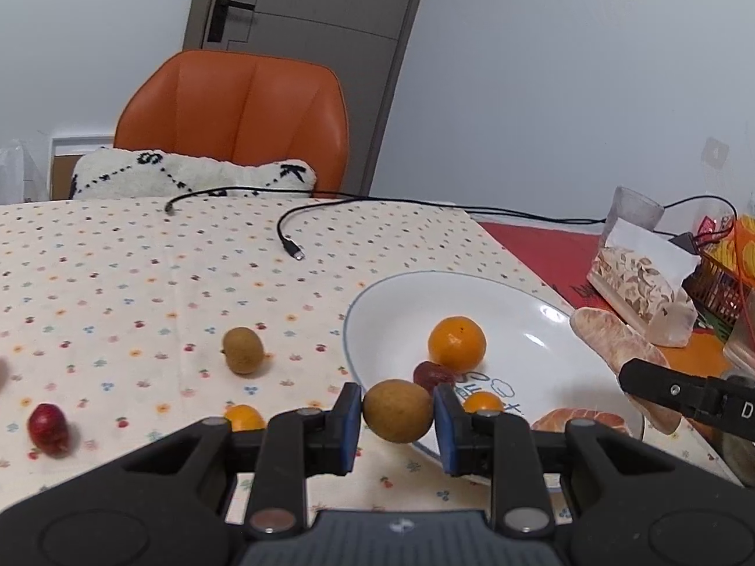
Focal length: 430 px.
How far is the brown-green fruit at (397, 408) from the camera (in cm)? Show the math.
True size ≈ 2.2 cm
Opposite edges: (397, 379), (397, 442)
Size in pixels = 442 − 379 = 63 px
Distance = focal length × true size / size in pixels = 430 × 2.2 / 63 = 15.0 cm
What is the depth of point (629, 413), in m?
0.25
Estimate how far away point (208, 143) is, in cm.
77.3
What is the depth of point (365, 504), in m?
0.19
